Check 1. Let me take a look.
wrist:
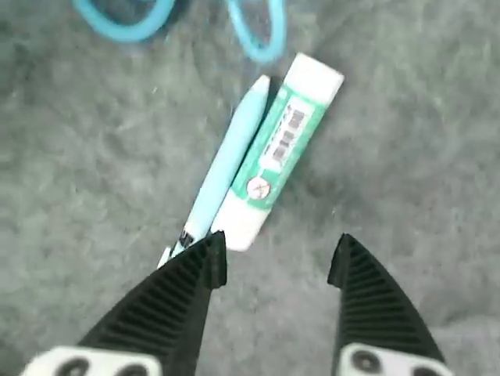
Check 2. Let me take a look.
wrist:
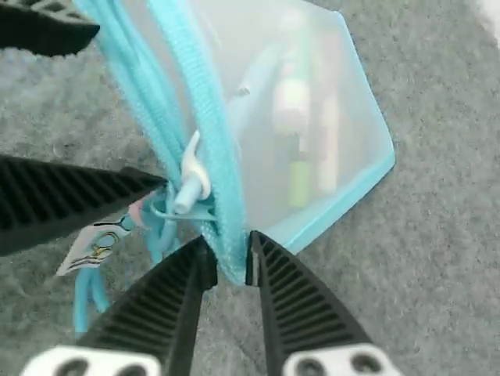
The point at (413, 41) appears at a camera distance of 0.293 meters.
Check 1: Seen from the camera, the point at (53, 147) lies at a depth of 0.151 meters.
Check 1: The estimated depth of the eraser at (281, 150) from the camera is 0.137 meters.
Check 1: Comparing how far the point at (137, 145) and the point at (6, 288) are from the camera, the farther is the point at (6, 288).
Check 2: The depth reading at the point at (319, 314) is 0.090 meters.
